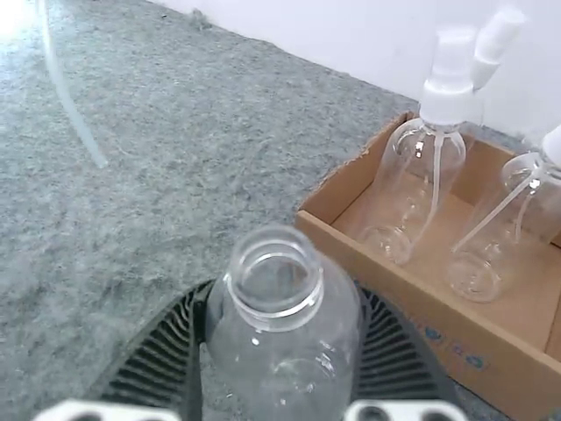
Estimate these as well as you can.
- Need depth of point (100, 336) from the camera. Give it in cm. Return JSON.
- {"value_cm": 21.3}
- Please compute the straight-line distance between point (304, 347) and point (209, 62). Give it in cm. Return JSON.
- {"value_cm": 41.0}
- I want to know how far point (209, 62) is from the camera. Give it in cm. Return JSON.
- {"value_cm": 45.0}
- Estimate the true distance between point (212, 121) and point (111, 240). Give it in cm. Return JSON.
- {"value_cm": 15.7}
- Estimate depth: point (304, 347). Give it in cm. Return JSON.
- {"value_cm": 10.8}
